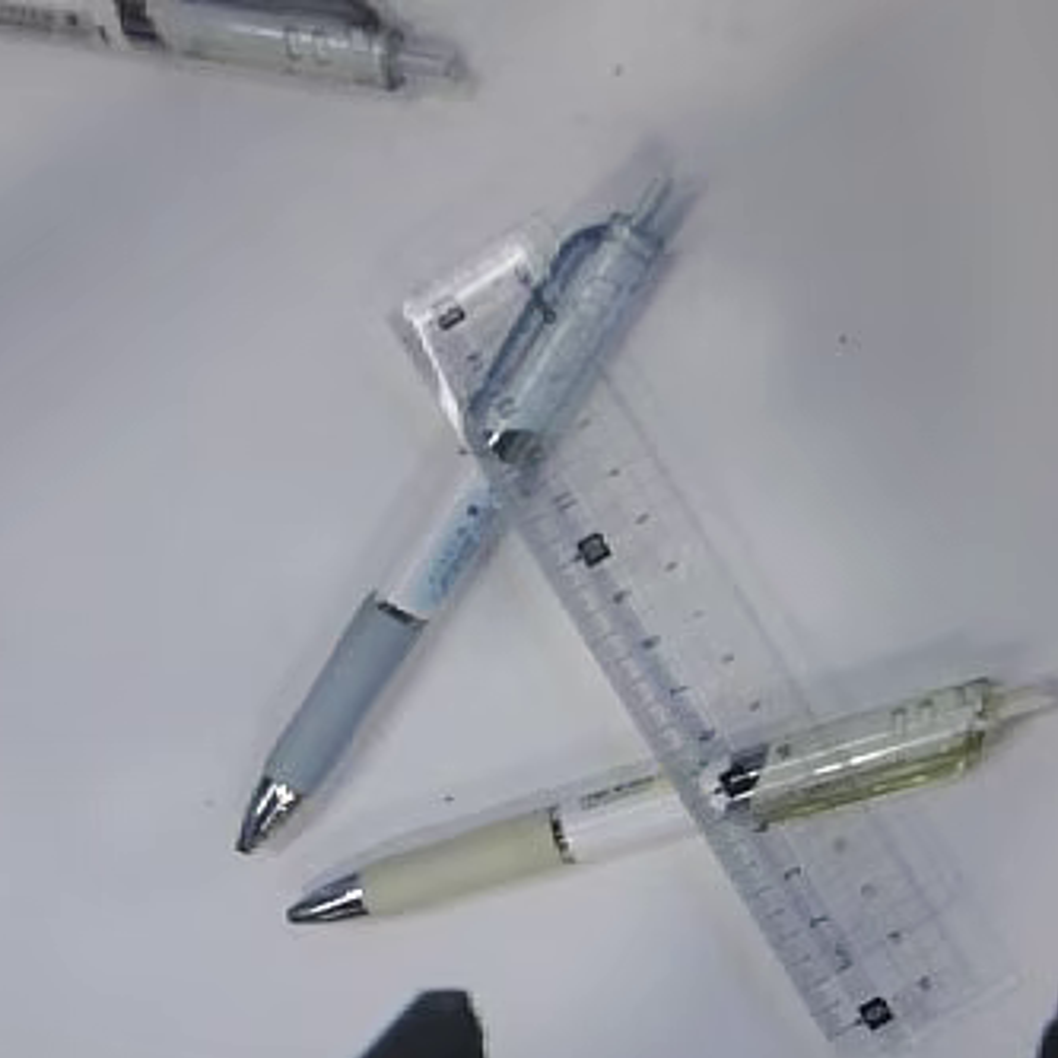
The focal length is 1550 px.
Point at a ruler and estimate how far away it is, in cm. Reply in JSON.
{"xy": [862, 929], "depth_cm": 29.9}
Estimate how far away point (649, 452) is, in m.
0.296
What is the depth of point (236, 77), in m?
0.295
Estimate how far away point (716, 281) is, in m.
0.293
